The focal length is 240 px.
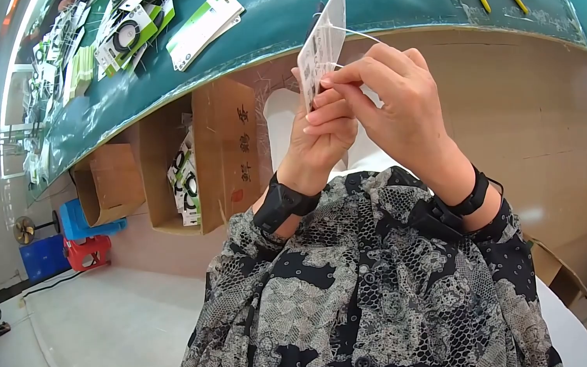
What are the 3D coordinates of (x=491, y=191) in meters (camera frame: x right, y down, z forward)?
(0.246, 0.009, 0.223)

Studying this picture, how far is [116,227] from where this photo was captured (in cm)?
152.8

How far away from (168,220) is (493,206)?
42.51 inches

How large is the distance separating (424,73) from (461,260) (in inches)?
7.52

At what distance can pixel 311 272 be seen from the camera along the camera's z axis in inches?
9.40

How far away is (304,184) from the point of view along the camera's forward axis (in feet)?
0.971

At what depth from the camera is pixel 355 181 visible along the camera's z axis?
40.0 centimetres

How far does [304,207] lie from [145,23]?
1.825 feet

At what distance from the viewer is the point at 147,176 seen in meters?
0.874

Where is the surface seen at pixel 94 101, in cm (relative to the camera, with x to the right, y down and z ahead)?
(-68.7, -28.1, 56.8)

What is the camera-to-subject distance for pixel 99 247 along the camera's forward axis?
184.5cm

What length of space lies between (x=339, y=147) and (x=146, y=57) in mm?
552

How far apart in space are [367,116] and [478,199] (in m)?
0.153

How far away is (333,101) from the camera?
0.218 meters

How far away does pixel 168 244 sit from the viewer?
1.609 metres

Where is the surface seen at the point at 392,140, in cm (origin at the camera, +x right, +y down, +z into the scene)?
(8.1, -3.5, 18.2)

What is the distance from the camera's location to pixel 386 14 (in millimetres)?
289

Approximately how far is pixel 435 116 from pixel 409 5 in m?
0.264
